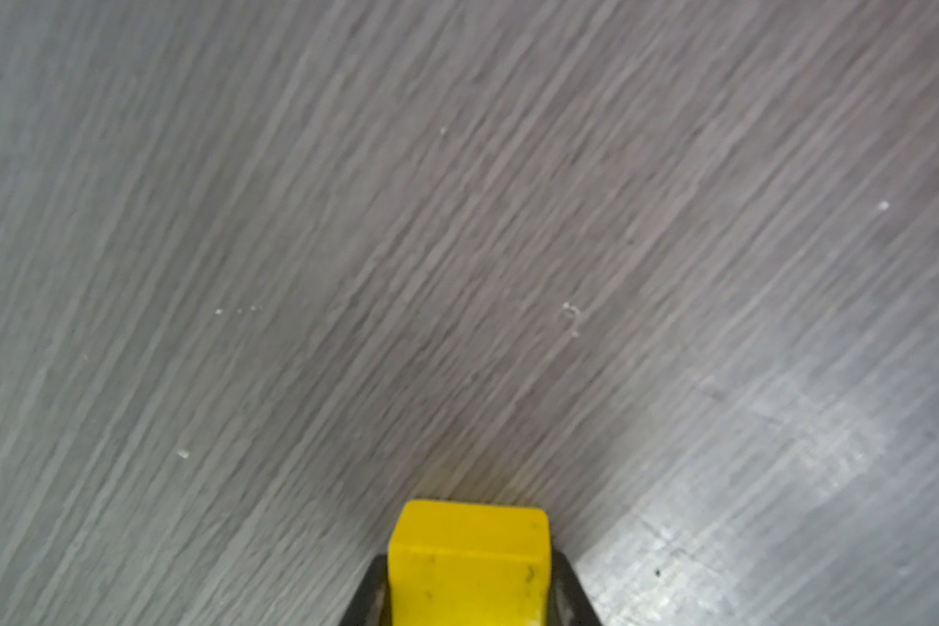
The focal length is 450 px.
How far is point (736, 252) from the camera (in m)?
0.08
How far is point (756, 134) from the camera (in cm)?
7.7
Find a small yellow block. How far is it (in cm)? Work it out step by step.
Pixel: (467, 554)
Edge pixels: (391, 608), (545, 608)
Apparent size = 545 - 391 = 154 px
Physical size ~ 2.8 cm
Distance from the camera = focal length * physical size / apparent size = 450 * 2.8 / 154 = 8.2 cm
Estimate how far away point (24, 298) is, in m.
0.11
